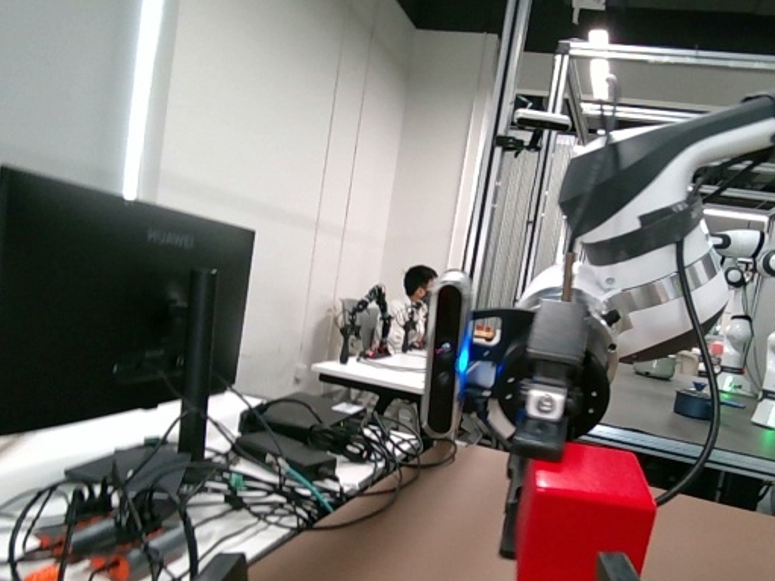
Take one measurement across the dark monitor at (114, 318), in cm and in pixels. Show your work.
True size ≈ 31.0 cm
Opposite edges: (104, 414), (127, 200)
Size in the image = √((127 − 104)² + (414 − 200)²) = 215 px
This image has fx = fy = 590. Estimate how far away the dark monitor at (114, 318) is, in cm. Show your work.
Distance = focal length × true size ÷ size in the image = 590 × 31.0 ÷ 215 = 85.1 cm
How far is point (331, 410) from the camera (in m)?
1.302
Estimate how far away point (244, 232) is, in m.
1.149
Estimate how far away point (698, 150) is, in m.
0.498
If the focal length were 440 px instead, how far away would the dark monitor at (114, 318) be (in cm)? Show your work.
Distance = focal length × true size ÷ size in the image = 440 × 31.0 ÷ 215 = 63.4 cm
